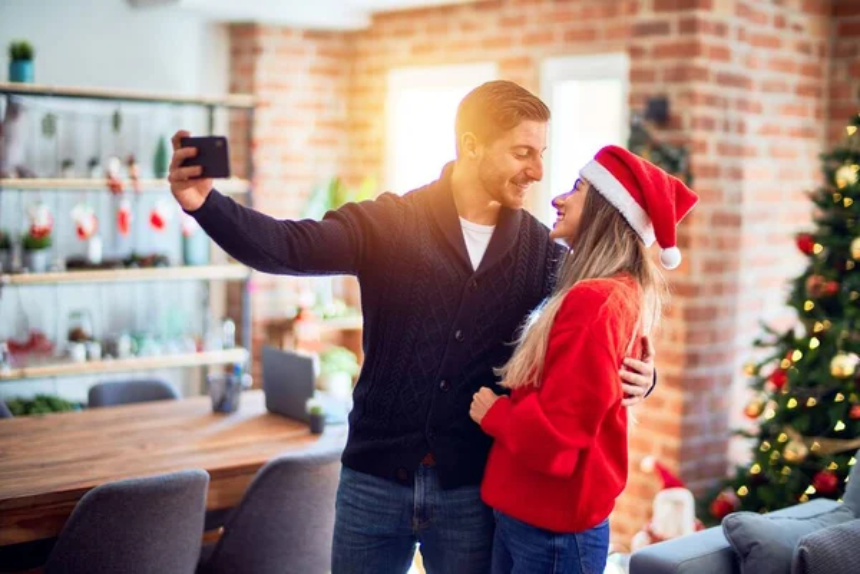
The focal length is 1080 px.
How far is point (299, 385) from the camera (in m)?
3.64
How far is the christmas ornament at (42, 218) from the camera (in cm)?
484.8
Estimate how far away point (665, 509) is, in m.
3.84
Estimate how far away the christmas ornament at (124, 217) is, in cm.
511.7
